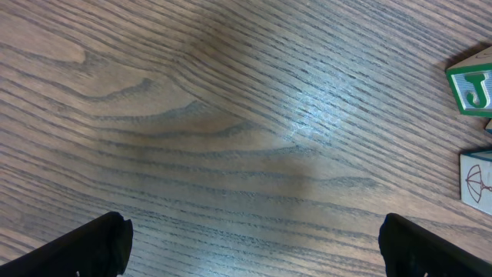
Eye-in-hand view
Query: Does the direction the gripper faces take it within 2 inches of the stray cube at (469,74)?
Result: No
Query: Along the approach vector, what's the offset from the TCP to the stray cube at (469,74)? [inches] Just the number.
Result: 2.3
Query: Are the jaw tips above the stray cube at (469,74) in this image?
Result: No
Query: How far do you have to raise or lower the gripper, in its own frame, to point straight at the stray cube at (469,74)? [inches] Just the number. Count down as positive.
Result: -1.8
